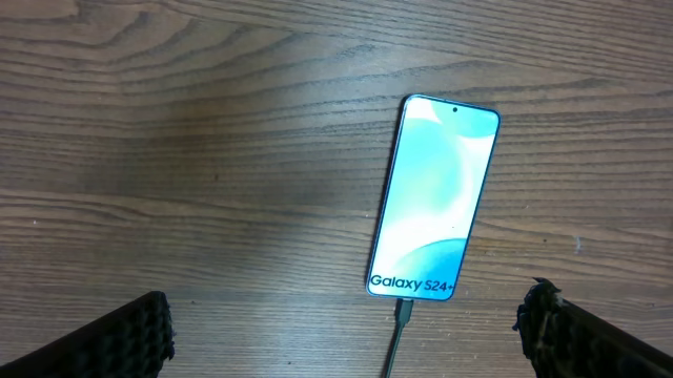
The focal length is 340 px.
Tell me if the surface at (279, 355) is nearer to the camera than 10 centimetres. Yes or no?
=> No
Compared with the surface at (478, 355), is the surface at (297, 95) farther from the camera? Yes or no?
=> No
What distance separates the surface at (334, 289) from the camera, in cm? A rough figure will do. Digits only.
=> 28
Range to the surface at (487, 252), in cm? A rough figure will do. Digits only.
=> 29
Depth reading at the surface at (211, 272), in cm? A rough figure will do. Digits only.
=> 26
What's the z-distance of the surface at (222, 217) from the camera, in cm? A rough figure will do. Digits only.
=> 25
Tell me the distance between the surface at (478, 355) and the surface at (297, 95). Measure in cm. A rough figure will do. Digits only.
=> 28
